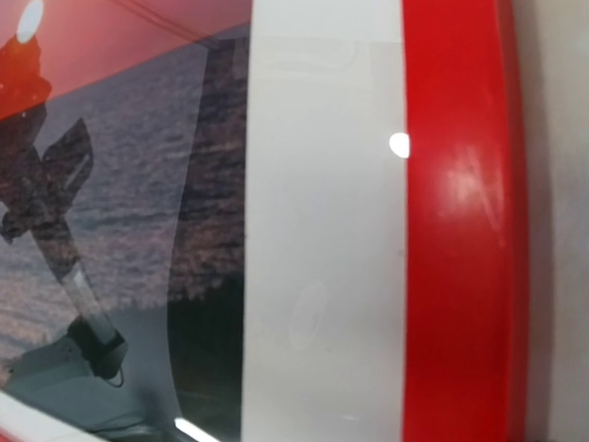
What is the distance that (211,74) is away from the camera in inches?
6.43

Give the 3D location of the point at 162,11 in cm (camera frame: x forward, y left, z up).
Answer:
(18.3, 5.0, 8.0)

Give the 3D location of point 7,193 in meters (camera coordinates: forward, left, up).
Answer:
(0.236, 0.145, 0.014)

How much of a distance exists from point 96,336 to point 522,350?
147mm

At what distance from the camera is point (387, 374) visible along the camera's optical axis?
0.392ft

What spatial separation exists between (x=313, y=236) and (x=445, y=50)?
58mm

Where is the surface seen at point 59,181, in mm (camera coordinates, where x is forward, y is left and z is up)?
(207, 102, 17)

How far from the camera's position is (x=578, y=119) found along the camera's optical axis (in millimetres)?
102

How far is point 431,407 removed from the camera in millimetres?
111

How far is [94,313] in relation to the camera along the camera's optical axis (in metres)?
0.183

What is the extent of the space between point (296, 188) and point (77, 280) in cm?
10.6

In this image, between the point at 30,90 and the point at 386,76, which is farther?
the point at 30,90

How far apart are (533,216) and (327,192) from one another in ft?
0.172

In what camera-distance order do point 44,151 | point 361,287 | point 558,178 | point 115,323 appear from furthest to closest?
point 44,151
point 115,323
point 361,287
point 558,178

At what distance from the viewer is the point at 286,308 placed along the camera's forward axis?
0.452 feet

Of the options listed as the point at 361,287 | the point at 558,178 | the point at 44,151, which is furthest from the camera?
the point at 44,151

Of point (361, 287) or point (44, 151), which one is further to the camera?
point (44, 151)

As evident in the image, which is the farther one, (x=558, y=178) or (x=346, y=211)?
(x=346, y=211)

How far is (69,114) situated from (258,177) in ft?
0.376

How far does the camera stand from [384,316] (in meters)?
0.121

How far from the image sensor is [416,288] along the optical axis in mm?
116

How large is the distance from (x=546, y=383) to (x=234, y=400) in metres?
0.087

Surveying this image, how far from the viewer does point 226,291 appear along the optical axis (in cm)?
14.9
